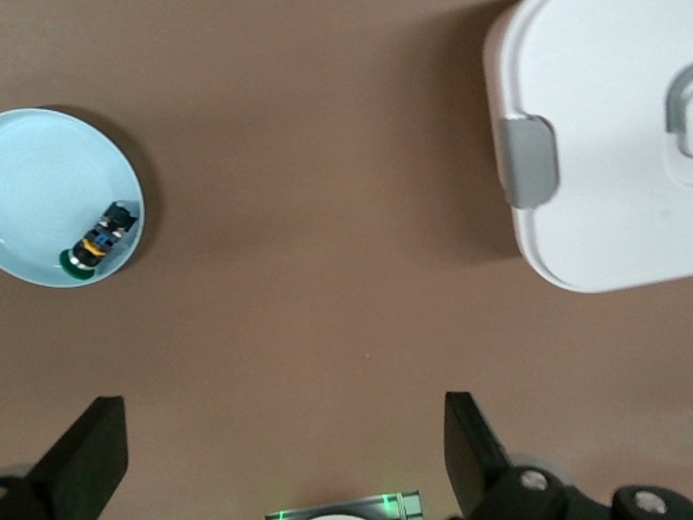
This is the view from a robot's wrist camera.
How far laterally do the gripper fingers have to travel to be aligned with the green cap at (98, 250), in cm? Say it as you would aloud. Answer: Twenty-one centimetres to the left.
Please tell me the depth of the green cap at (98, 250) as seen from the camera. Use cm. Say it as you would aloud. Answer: Fifty-one centimetres.
